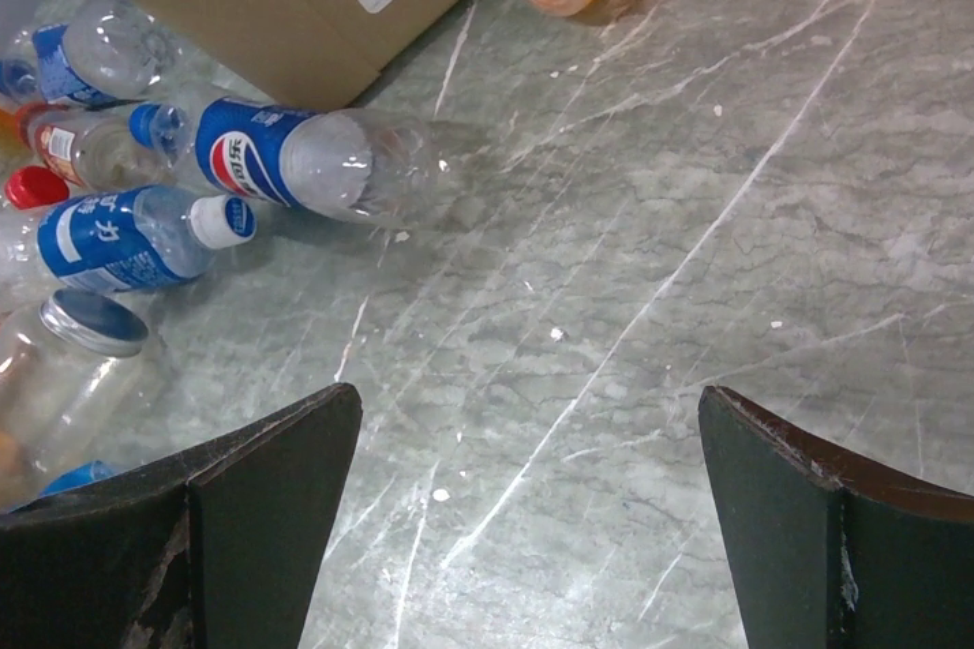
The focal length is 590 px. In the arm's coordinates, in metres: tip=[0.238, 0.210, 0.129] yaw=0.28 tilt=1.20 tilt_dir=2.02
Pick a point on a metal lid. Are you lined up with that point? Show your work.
Metal lid: pixel (85, 319)
Going straight down, the gripper lands at: (646, 442)
Error right in the picture ≈ -0.310 m
Error up in the picture ≈ 0.073 m
Picture right, in the arm's axes = (cos(yaw), sin(yaw)) = (cos(0.28), sin(0.28)) = (0.961, 0.276)
Picture up, in the arm's axes = (-sin(yaw), cos(yaw)) = (-0.276, 0.961)
Move = error right · picture right + error up · picture up = -0.310 · (0.961, 0.276) + 0.073 · (-0.276, 0.961) = (-0.318, -0.015) m
Target = tip + move = (0.238, 0.210) + (-0.318, -0.015) = (-0.080, 0.195) m
Length of the move = √((-0.318)² + (-0.015)²) = 0.318 m
Lined up (within 0.02 m)? 0.318 ≥ 0.02, so no
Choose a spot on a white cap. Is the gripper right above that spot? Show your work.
White cap: pixel (221, 221)
Going straight down, the gripper lands at: (646, 442)
Error right in the picture ≈ -0.238 m
Error up in the picture ≈ 0.132 m
Picture right, in the arm's axes = (cos(yaw), sin(yaw)) = (cos(0.28), sin(0.28)) = (0.961, 0.276)
Picture up, in the arm's axes = (-sin(yaw), cos(yaw)) = (-0.276, 0.961)
Move = error right · picture right + error up · picture up = -0.238 · (0.961, 0.276) + 0.132 · (-0.276, 0.961) = (-0.265, 0.061) m
Target = tip + move = (0.238, 0.210) + (-0.265, 0.061) = (-0.027, 0.271) m
Length of the move = √((-0.265)² + 0.061²) = 0.272 m
Lined up (within 0.02 m)? 0.272 ≥ 0.02, so no
